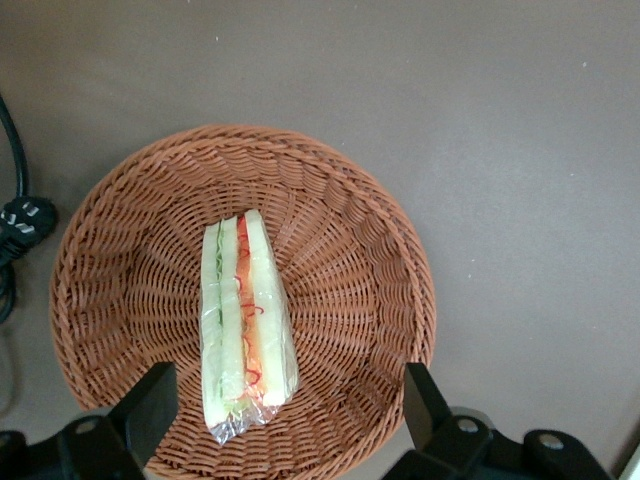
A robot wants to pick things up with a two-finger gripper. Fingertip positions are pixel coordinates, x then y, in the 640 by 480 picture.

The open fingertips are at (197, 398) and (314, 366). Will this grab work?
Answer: Yes

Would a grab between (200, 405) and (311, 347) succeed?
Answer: Yes

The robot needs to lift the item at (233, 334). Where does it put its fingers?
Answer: [[194, 381], [304, 338]]

